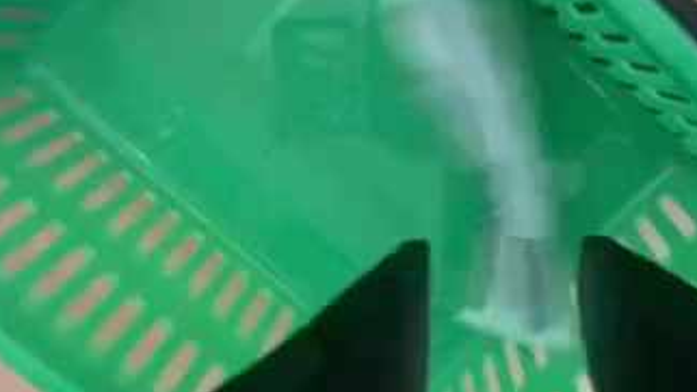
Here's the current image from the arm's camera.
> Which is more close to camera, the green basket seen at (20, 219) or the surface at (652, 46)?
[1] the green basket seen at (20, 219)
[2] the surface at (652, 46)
2
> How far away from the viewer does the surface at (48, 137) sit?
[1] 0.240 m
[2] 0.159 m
2
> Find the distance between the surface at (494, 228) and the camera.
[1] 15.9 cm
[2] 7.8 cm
1
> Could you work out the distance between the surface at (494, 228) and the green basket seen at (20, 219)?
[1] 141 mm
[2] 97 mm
2
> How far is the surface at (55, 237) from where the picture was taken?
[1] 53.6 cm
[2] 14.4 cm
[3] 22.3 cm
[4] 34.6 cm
2
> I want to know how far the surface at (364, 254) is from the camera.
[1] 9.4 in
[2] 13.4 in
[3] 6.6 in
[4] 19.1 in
3
